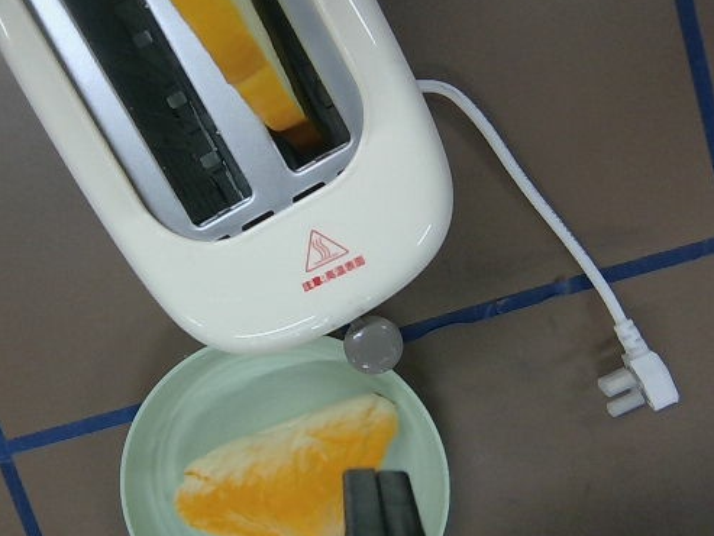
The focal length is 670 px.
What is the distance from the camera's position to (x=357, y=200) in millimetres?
242

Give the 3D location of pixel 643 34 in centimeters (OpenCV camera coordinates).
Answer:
(16.2, -13.2, 38.8)

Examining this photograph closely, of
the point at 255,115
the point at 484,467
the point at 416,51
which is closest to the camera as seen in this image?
the point at 255,115

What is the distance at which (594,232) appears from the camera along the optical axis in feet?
1.316

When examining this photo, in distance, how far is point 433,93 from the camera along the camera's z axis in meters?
0.390

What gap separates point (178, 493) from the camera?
15.28 inches

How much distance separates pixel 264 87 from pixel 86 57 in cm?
7.9

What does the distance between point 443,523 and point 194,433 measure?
15.8 centimetres

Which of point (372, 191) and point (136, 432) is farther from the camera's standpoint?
point (136, 432)

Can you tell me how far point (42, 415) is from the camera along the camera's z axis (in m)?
0.406

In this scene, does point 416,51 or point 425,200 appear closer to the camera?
point 425,200

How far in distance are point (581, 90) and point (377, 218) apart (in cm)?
20.8

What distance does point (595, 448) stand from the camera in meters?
0.417

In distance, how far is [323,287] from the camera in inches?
9.63

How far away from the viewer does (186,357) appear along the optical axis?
1.330 feet

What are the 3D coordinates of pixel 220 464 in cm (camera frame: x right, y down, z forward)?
(-7.8, 11.2, 38.0)

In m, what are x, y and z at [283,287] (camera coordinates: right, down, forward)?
(-0.027, 0.007, 0.245)

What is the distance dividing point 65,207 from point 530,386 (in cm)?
29.8

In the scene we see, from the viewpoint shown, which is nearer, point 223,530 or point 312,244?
point 312,244

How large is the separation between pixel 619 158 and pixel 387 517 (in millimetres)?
320

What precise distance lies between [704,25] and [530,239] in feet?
0.501

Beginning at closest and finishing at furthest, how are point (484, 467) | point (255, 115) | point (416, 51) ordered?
point (255, 115)
point (416, 51)
point (484, 467)

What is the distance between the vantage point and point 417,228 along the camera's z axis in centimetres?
24.5
